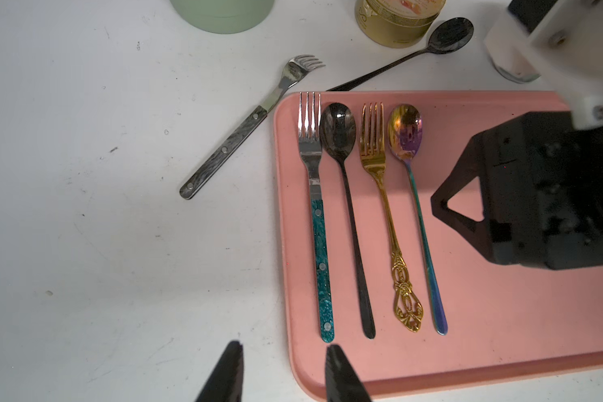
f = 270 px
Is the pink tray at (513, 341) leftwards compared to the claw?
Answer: Nope.
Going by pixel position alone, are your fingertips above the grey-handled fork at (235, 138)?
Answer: Nope.
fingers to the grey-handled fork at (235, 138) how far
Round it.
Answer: Around 8 inches.
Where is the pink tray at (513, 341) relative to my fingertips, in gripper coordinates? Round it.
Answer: 8 inches right / 5 inches down / 4 inches forward.
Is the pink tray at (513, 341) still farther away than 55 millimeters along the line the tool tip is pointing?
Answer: Yep.
